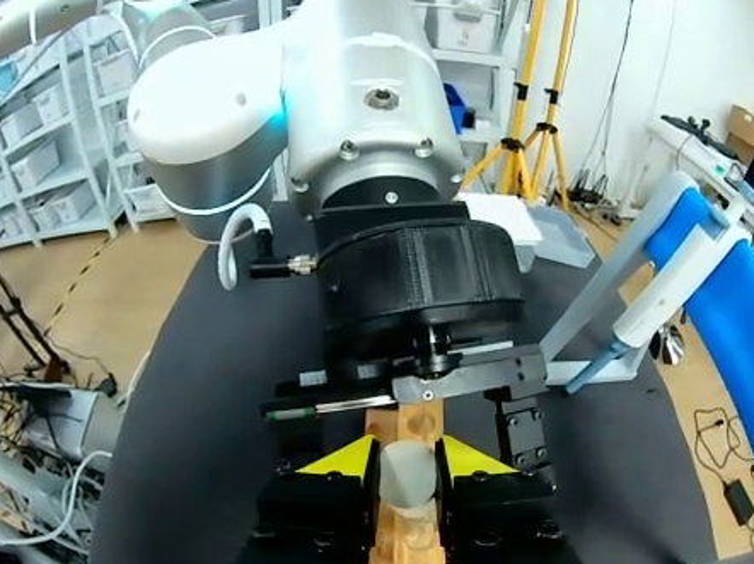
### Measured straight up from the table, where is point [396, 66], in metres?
0.311 metres

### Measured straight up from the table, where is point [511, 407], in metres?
0.187 metres

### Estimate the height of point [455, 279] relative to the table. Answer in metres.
0.277 metres

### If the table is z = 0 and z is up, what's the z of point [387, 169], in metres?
0.270 metres

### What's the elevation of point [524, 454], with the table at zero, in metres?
0.175 metres

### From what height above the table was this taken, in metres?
0.338 metres

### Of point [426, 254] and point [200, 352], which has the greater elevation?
Point [426, 254]

